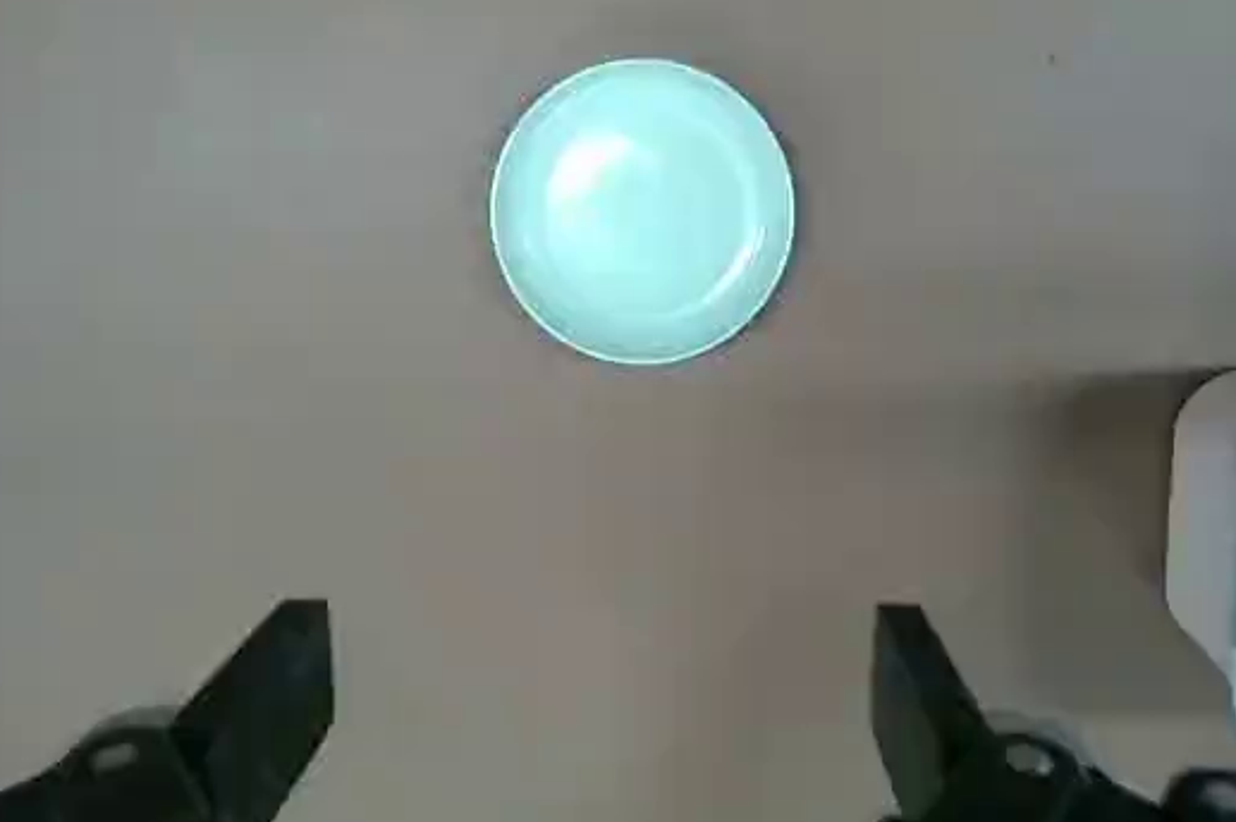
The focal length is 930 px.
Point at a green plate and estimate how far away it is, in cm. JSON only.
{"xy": [644, 201], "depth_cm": 62.7}
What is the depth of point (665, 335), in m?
0.63
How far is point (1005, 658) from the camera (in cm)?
66.9
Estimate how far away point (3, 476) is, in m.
0.67
